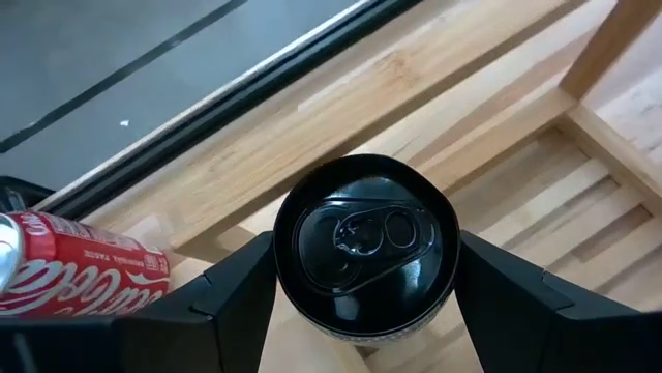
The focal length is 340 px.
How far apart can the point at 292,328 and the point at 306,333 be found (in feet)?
0.037

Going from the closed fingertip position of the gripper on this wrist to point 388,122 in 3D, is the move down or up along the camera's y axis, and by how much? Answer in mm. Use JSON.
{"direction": "up", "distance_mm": 41}

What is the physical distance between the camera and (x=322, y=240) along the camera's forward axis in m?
0.099

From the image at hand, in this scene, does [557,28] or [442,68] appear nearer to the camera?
[442,68]

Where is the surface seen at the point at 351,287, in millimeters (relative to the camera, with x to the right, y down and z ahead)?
(5, 27, 93)

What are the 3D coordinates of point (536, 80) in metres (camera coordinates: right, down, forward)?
(0.174, -0.093, 0.284)

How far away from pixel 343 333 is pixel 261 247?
0.032 meters

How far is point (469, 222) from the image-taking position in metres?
0.251

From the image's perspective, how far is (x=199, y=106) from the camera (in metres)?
0.318

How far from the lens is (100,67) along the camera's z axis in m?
1.609

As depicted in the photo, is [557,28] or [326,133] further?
[557,28]

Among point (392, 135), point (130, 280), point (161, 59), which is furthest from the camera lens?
point (161, 59)

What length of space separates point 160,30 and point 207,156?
5.530 feet

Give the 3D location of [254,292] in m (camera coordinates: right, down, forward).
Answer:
(-0.019, 0.025, 0.081)

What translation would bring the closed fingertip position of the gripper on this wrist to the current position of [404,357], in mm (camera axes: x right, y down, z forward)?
(39, 96, 118)

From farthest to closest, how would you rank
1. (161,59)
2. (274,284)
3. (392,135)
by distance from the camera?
(161,59) → (392,135) → (274,284)

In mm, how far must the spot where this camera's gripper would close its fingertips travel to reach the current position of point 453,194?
171

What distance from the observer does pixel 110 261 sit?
0.208 m

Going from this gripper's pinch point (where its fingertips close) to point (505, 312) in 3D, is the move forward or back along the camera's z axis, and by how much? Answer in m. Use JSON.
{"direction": "back", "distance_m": 0.036}

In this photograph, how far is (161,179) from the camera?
0.314 meters

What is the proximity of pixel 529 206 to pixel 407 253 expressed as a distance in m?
0.198

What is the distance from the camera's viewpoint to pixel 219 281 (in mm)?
71

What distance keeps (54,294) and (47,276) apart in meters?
0.013

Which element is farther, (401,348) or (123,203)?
(123,203)

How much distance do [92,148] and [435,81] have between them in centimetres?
171.2

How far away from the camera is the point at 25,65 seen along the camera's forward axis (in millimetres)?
1705

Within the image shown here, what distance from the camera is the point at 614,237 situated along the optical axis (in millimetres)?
231
